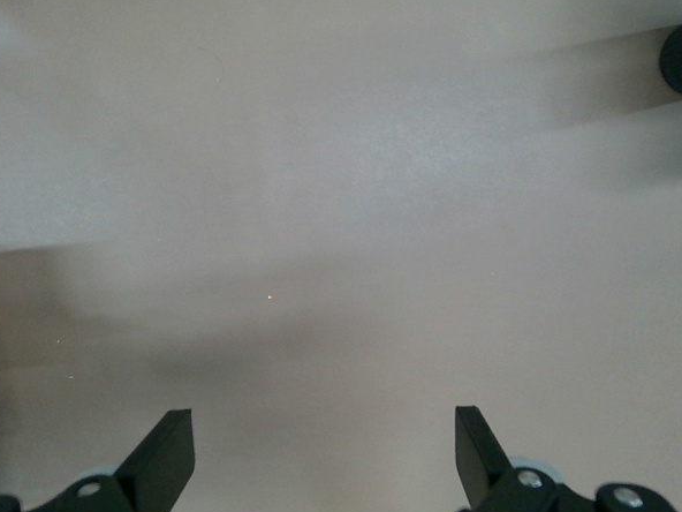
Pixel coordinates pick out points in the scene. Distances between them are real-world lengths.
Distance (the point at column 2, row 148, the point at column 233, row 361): 17 inches
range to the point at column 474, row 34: 22 inches
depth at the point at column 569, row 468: 25 inches
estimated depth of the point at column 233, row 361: 25 inches
